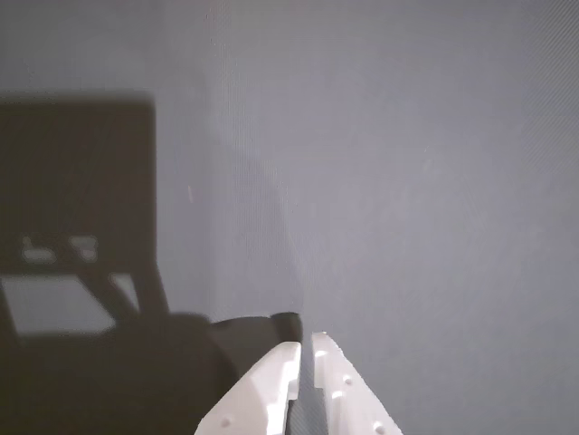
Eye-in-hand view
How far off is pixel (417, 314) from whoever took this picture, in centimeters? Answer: ~12 cm
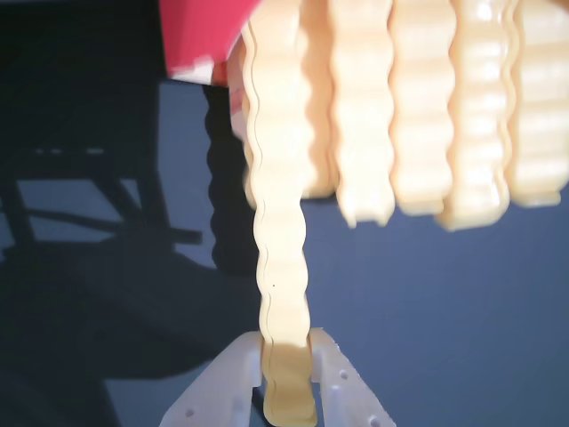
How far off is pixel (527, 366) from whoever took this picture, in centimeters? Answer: ~14 cm
